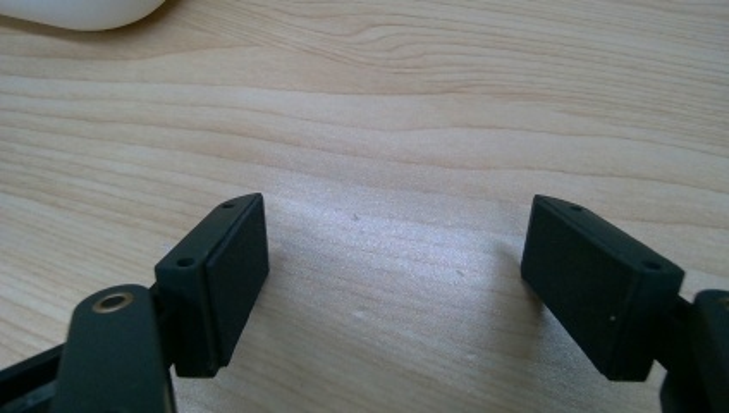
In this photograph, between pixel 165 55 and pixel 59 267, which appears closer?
pixel 59 267

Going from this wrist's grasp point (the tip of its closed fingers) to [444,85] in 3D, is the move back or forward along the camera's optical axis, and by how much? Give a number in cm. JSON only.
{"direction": "forward", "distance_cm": 2.5}

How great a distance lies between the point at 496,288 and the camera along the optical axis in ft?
0.34

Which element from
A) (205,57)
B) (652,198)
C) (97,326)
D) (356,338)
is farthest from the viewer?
(205,57)

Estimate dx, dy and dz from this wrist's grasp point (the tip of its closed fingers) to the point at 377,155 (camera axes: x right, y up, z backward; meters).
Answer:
(-0.004, 0.025, -0.010)

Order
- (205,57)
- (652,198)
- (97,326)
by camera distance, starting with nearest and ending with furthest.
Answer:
(97,326) → (652,198) → (205,57)

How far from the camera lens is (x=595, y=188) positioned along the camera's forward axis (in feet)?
0.39

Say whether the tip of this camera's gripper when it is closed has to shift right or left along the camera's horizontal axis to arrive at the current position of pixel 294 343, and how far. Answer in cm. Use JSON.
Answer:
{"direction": "left", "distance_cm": 2.6}

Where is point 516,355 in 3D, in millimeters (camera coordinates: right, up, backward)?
(39, -37, -94)

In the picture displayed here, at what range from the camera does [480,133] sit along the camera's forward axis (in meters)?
0.13

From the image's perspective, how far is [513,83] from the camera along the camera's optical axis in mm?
138

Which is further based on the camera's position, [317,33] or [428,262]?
[317,33]

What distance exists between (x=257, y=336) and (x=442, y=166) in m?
0.07

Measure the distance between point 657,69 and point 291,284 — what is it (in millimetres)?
157

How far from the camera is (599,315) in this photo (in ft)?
0.22

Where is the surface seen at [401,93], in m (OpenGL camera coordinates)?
(0.014, 0.041, -0.135)

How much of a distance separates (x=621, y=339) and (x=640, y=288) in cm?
1.0

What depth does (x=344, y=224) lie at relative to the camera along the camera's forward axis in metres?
0.11

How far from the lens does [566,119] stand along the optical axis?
5.13 inches

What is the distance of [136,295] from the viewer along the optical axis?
63 mm

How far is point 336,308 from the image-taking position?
0.10 meters

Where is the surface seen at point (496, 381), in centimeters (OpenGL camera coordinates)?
(3.3, -4.3, -9.1)

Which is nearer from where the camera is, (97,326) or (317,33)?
(97,326)

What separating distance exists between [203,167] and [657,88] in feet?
0.54

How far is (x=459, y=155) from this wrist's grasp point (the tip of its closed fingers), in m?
0.04

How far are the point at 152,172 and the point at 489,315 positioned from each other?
0.362 ft

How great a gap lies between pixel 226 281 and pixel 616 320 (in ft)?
0.23
